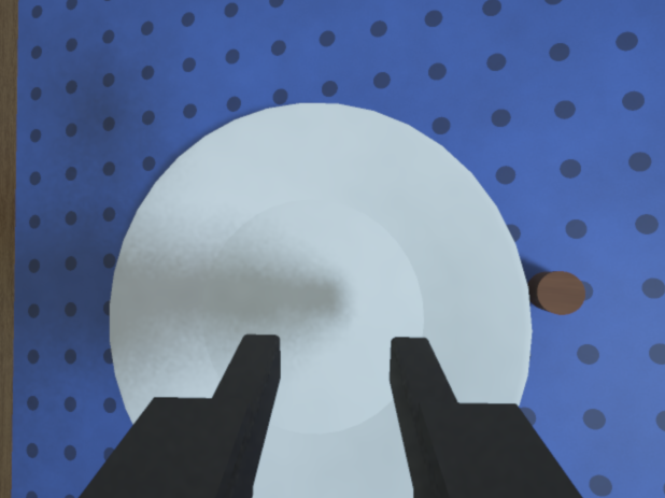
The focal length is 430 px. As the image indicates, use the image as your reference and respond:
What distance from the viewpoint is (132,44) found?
275 millimetres

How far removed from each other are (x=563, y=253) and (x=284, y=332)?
0.145m

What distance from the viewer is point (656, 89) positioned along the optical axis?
200 millimetres

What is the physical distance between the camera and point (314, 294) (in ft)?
0.757

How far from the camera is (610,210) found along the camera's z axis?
20.2 cm

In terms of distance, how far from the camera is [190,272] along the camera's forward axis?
0.246 m

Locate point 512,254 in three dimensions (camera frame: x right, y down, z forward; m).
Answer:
(0.079, 0.003, 0.190)

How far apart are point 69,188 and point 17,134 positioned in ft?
0.197

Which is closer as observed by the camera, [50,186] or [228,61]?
[228,61]

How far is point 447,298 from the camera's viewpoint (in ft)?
0.687

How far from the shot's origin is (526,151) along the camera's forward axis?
213mm

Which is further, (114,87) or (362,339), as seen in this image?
(114,87)

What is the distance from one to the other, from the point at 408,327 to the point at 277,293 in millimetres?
73

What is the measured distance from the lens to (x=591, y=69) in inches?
8.17

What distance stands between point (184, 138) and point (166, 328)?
0.113 meters

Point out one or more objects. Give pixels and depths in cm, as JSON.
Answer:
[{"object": "cylinder", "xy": [556, 292], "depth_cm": 18.2}, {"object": "plate", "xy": [324, 278], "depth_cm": 23.0}]

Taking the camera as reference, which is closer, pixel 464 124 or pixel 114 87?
pixel 464 124

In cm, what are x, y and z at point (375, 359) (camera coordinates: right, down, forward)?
(2.2, 5.7, 22.1)
